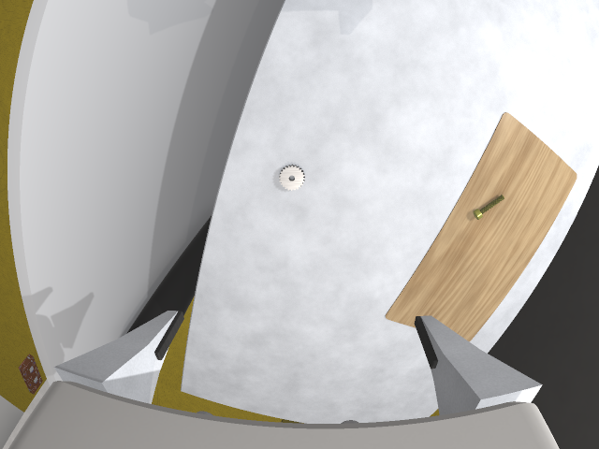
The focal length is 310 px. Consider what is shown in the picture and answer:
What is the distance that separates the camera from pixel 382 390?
56.0 centimetres

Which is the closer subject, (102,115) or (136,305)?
(102,115)

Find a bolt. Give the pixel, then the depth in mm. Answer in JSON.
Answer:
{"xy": [480, 211], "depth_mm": 391}

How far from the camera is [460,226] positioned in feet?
1.362

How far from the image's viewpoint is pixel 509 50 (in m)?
0.313

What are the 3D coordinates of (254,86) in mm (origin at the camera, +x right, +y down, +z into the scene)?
(-57, -169, 355)

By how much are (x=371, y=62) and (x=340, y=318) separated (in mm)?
381

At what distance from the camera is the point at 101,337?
1.440 ft

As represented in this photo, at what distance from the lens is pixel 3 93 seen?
3.661ft

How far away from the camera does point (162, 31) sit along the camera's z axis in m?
0.326

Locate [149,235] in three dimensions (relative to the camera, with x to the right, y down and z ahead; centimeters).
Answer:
(-30.1, 2.1, 57.5)

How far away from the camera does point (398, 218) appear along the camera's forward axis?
415mm

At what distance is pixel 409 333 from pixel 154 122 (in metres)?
0.546

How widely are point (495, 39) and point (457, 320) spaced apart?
0.458 metres

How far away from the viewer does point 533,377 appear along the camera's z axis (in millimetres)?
612

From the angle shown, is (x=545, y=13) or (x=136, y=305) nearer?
(x=545, y=13)

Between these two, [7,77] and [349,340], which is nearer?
[349,340]

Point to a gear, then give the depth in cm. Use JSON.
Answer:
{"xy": [292, 172], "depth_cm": 38.7}

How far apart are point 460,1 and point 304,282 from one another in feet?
1.506
